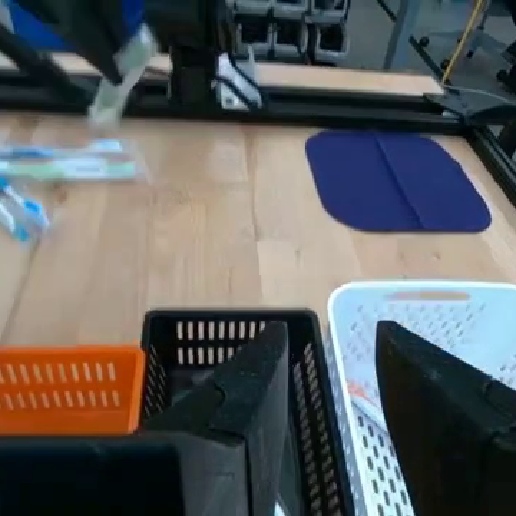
* **depth of the white tray seen at 488,321 (centimeters):** 32.3
* **end effector lateral offset to the black tray seen at 191,337 (centimeters; count right as positive):** -7.3
* **the black tray seen at 191,337 depth from viewpoint (centimeters):** 30.8
* **the white tray seen at 488,321 L-R distance from jaws (centimeters; use signs: + is right):** 13.1
